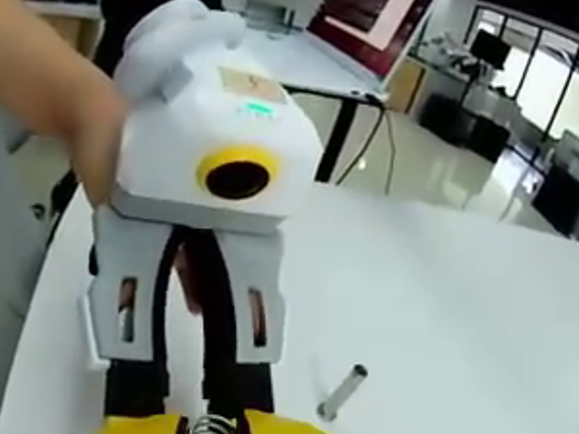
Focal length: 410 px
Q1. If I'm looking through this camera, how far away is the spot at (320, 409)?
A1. 29.2 centimetres.

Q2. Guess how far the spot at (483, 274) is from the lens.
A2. 57.9 centimetres.

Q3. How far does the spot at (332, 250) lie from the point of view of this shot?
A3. 48.9 centimetres.

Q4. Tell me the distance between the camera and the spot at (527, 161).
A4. 477.4 centimetres.

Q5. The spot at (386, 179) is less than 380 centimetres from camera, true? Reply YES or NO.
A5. YES.

